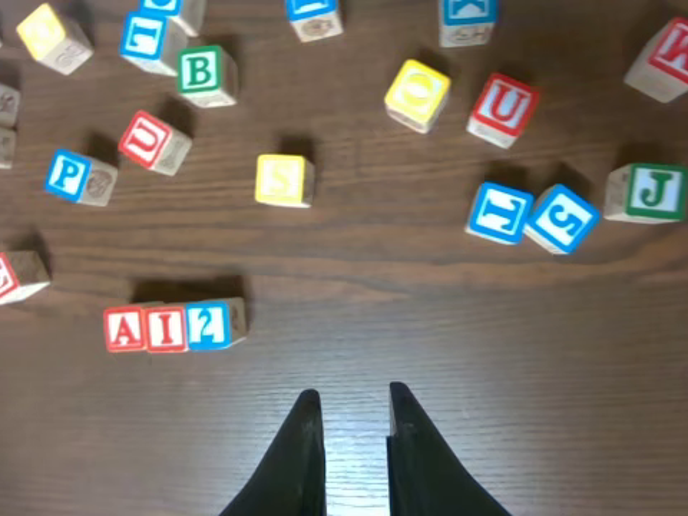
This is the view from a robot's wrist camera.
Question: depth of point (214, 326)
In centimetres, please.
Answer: Its depth is about 30.2 cm.

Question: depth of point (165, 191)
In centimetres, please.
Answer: 33.9 cm.

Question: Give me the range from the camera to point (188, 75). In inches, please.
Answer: Maybe 11.9 in.

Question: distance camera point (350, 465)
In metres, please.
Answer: About 0.319 m.

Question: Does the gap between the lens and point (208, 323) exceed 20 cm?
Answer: yes

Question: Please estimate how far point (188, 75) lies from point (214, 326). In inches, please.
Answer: About 6.5 in, straight-line.

